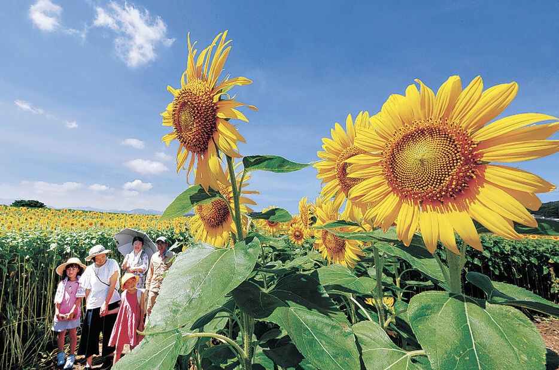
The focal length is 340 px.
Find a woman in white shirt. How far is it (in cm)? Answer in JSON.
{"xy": [99, 303], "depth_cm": 449.5}
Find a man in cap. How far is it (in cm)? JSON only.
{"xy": [157, 272], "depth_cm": 459.5}
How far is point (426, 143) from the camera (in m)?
1.33
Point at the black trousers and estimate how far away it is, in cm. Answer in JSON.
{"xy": [95, 330], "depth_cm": 441.1}
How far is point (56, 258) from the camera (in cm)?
462.6
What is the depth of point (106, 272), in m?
4.57
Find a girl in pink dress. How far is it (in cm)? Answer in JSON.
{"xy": [67, 308], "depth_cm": 435.9}
